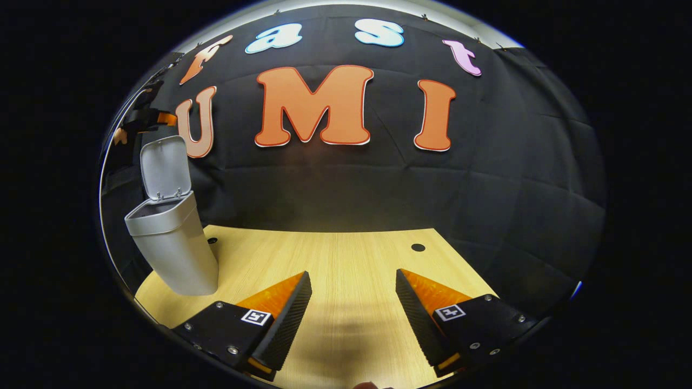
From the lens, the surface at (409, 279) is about 122 millimeters away.
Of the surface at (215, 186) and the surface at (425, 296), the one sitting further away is the surface at (215, 186).
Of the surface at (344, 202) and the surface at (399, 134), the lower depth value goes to the surface at (399, 134).
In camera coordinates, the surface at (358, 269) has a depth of 476 millimeters.
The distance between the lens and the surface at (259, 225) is 636 millimeters.
